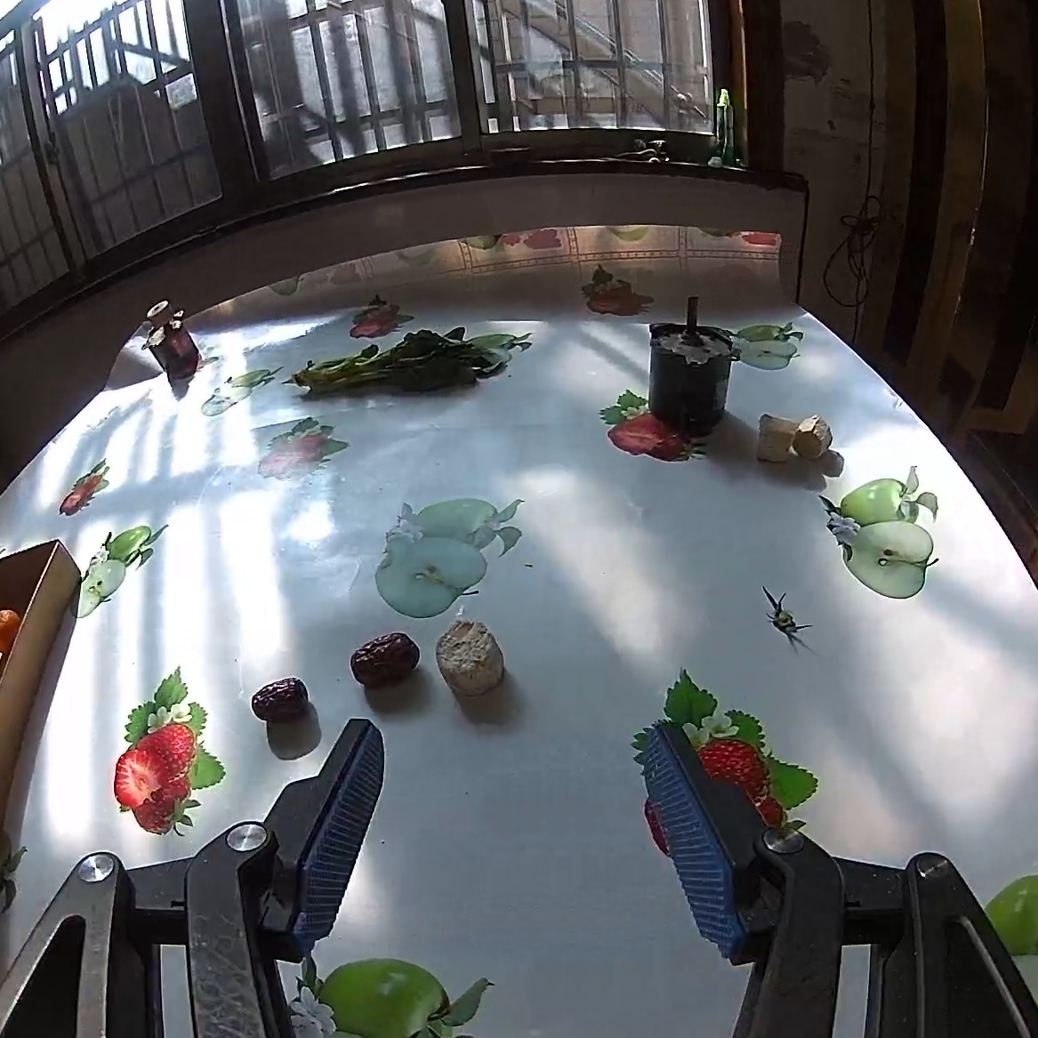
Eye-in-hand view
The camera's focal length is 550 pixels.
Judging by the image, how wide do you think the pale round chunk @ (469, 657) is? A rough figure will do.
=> 3 cm
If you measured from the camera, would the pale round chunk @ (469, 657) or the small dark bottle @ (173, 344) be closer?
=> The pale round chunk
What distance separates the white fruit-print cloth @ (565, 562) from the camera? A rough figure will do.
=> 29 cm
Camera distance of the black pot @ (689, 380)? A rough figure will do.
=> 33 cm
